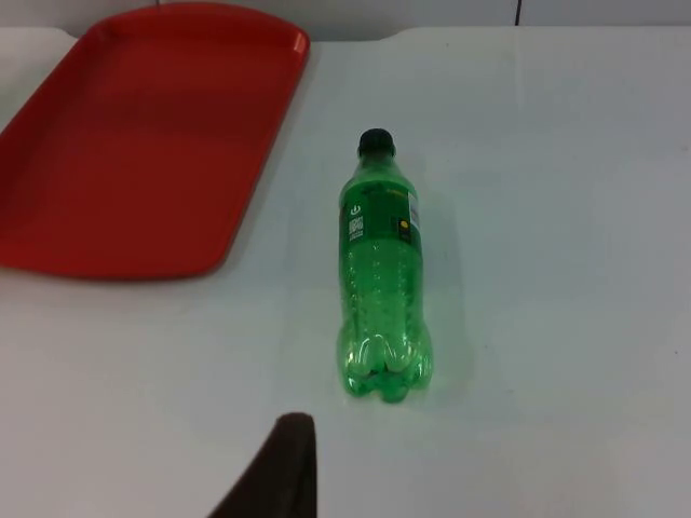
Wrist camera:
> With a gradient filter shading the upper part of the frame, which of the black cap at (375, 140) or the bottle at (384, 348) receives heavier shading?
The black cap
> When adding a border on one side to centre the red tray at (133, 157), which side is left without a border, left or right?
Right
